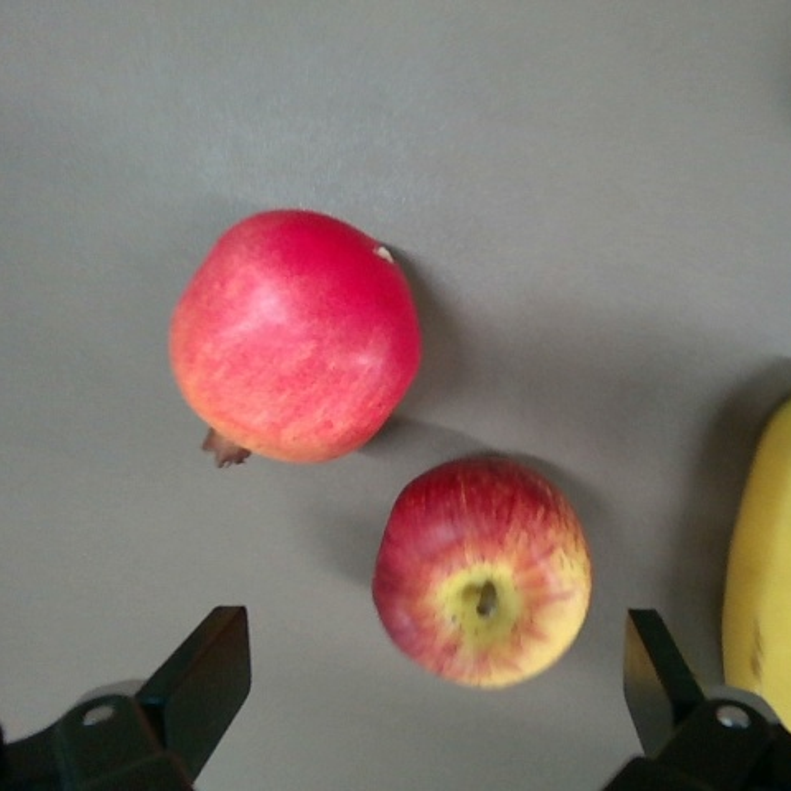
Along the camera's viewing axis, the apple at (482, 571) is 19.5 cm out.
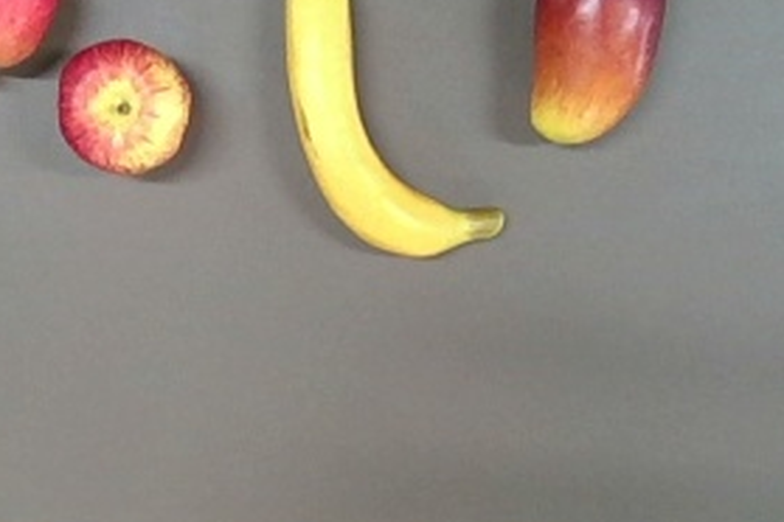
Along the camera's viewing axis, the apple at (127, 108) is 58.3 cm out.
